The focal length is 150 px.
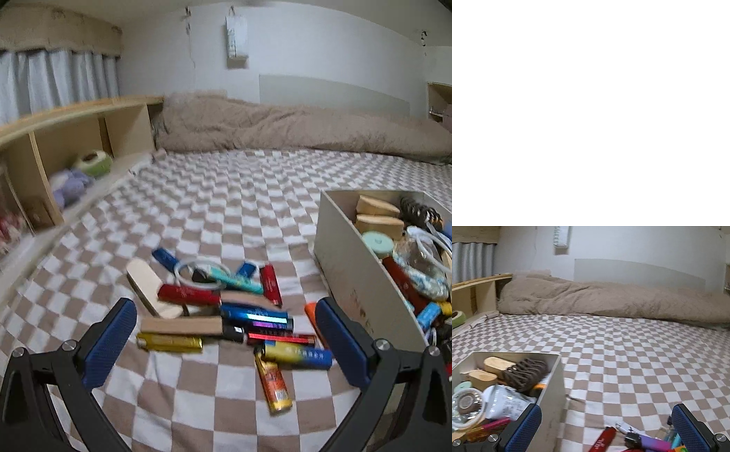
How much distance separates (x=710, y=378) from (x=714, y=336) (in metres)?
0.511

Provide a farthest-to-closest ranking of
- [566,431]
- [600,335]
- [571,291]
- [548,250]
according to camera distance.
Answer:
[548,250]
[571,291]
[600,335]
[566,431]

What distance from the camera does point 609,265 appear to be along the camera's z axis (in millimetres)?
1161

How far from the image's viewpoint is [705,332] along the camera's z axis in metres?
0.775

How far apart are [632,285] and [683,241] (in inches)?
26.84

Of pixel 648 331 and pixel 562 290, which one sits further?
pixel 562 290

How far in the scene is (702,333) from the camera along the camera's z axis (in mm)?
747

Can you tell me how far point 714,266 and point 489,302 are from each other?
6.487 feet

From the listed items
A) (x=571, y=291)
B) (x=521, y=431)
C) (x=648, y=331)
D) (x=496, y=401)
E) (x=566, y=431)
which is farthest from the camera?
(x=571, y=291)

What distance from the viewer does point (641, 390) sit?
1.175 feet

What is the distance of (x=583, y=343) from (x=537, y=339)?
8.35 inches

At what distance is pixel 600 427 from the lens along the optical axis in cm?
25.8

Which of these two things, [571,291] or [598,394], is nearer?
[598,394]

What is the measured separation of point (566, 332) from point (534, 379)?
47.3 cm

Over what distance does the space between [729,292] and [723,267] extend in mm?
263

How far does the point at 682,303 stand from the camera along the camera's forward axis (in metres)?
0.852

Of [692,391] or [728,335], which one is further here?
[728,335]

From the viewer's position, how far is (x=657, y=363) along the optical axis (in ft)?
1.569

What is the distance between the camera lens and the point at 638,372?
432 mm

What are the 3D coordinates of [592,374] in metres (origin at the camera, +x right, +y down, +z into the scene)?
(0.004, 0.100, 0.426)

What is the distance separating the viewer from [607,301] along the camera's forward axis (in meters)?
0.972

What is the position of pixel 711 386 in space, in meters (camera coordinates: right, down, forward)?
(0.362, 0.130, 0.341)

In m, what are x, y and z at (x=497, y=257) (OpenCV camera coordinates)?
(-0.983, -0.874, 1.222)
